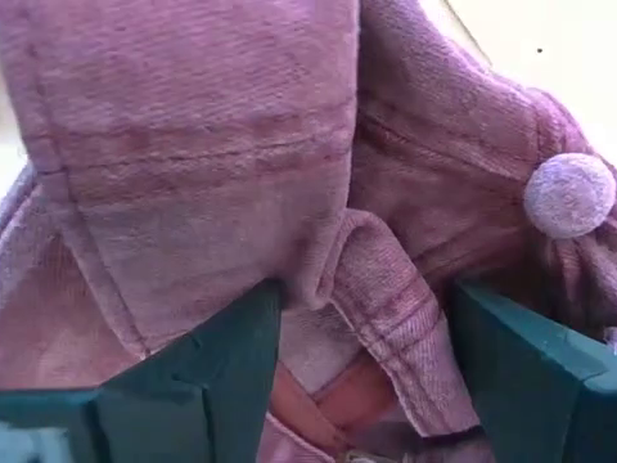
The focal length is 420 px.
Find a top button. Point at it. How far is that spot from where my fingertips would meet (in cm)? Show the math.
Where the fingertips would meet: at (374, 302), depth ≈ 10.9 cm
Top button: at (571, 194), depth ≈ 8.0 cm
Ahead = object depth - fingertip depth = 8.0 - 10.9 = -2.9 cm
Right of the fingertips ≈ 3.5 cm
Down from the fingertips ≈ -2.5 cm
Total distance = sqrt(ahead^2 + right^2 + down^2) = sqrt((-2.9)^2 + 3.5^2 + (-2.5)^2) = 5.2 cm
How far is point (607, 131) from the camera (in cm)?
10.3
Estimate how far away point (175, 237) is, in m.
0.083
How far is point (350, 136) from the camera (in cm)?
8.0
